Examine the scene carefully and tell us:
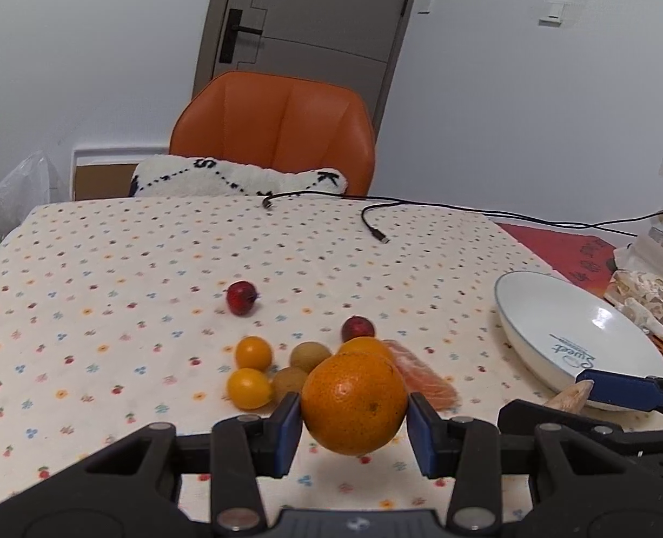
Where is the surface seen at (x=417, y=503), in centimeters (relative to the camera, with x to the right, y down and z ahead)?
(4.5, 12.5, 18.5)

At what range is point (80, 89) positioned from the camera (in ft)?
4.17

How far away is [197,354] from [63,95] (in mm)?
1603

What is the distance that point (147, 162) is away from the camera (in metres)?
0.81

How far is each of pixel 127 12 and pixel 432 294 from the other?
160.3 cm

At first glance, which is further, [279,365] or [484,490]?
[279,365]

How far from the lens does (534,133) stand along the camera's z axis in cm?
109.0

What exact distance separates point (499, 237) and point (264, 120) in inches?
24.27

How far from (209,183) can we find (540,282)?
26.03 inches

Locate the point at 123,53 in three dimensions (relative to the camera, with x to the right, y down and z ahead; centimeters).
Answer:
(-83.2, -87.2, 127.9)

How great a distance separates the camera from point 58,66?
117.2cm

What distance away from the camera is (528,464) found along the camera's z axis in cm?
8.7

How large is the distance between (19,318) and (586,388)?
385mm

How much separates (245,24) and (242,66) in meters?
0.19

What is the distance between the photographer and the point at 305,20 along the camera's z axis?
148.2 centimetres

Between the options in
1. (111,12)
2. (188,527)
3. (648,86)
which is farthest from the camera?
(111,12)

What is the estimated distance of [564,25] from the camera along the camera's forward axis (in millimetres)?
918

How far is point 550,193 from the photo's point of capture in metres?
1.05

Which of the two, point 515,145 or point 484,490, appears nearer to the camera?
point 484,490

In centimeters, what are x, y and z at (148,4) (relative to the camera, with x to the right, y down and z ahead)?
(-73.0, -105.7, 120.9)

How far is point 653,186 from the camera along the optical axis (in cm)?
74.8

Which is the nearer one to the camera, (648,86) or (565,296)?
(565,296)

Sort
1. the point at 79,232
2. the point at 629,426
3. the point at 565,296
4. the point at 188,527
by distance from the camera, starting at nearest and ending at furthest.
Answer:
1. the point at 188,527
2. the point at 629,426
3. the point at 79,232
4. the point at 565,296
